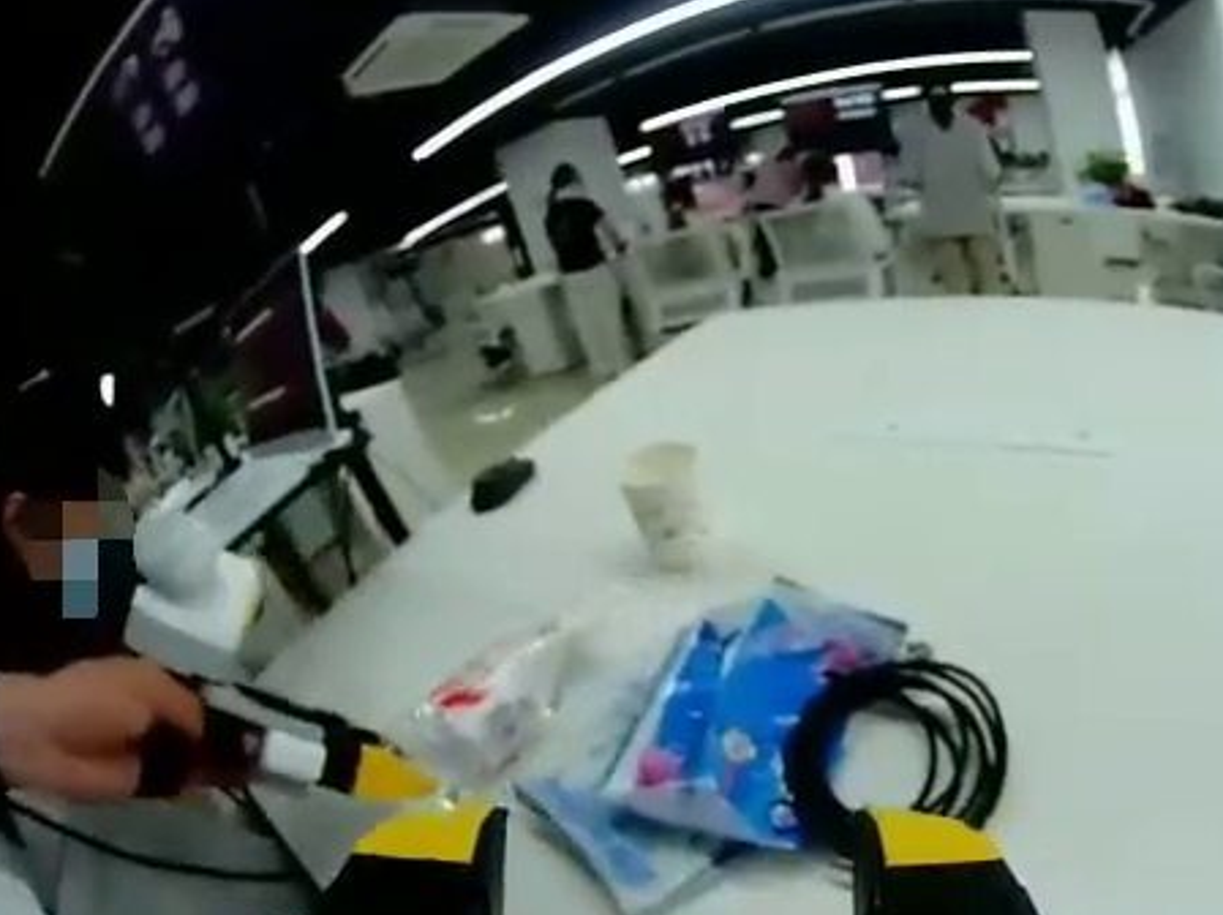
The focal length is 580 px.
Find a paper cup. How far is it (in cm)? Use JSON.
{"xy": [657, 483], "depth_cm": 40.4}
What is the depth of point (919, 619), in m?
0.334
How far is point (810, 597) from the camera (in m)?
0.339
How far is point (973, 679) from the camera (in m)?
0.248
